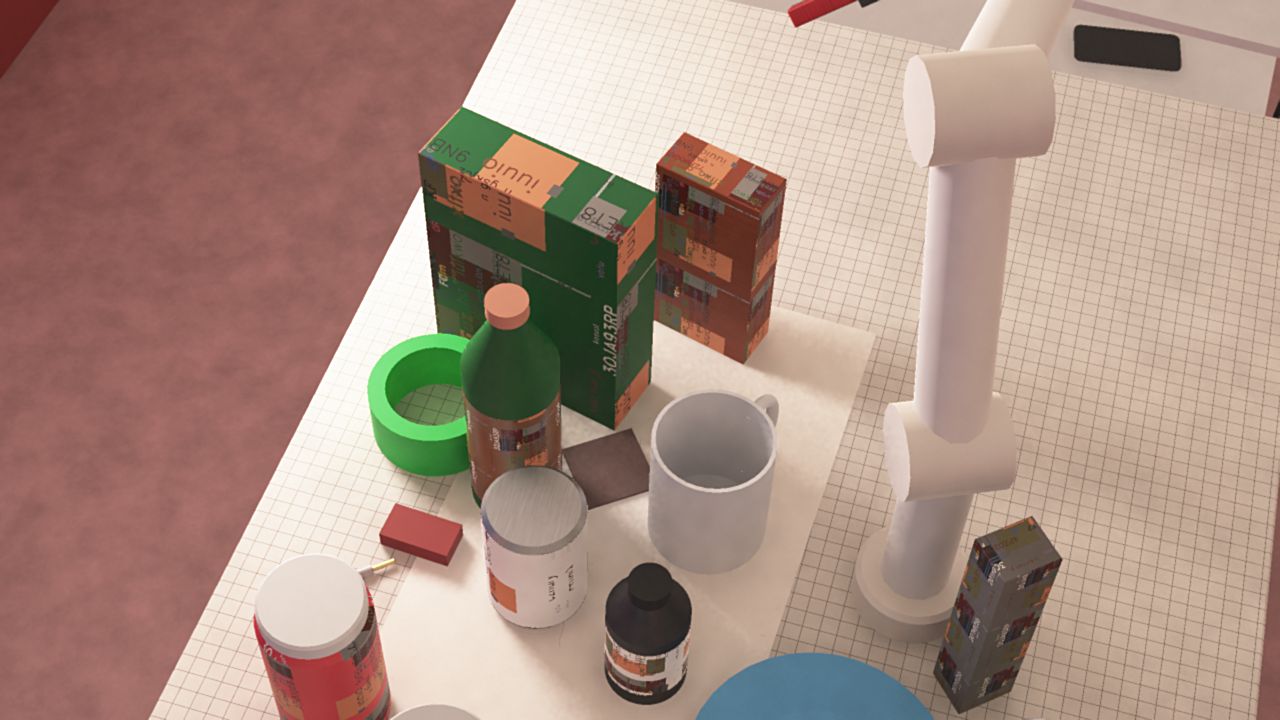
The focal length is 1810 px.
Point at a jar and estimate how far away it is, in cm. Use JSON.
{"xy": [321, 641], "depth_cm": 113.8}
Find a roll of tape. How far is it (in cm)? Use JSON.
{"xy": [404, 378], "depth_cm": 142.9}
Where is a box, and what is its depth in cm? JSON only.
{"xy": [716, 246], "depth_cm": 138.3}
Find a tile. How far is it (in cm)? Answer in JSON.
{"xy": [609, 468], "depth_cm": 140.3}
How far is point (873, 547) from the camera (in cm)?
132.7
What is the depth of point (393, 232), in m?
2.71
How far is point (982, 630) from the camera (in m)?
1.20
